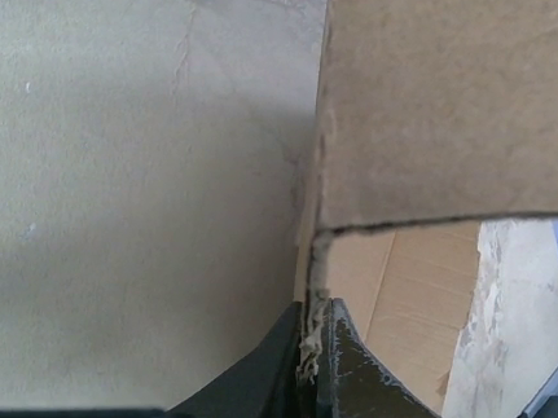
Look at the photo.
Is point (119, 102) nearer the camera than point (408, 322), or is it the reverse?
Point (119, 102)
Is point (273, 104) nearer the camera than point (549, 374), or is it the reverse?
Point (273, 104)
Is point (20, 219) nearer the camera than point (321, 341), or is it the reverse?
Point (321, 341)
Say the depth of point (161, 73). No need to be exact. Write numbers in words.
Eleven inches
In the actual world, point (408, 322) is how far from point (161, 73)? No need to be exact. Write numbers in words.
Eight inches
